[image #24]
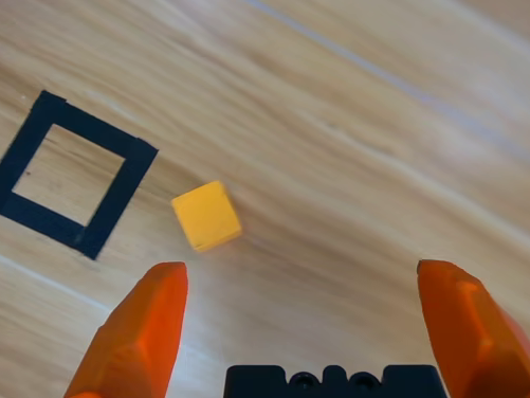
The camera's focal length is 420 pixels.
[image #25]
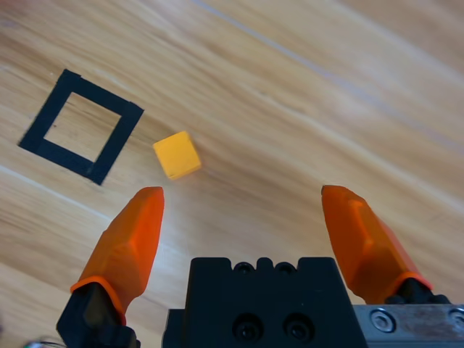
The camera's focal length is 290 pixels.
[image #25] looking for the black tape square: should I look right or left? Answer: left
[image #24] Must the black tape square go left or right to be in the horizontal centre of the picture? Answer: right
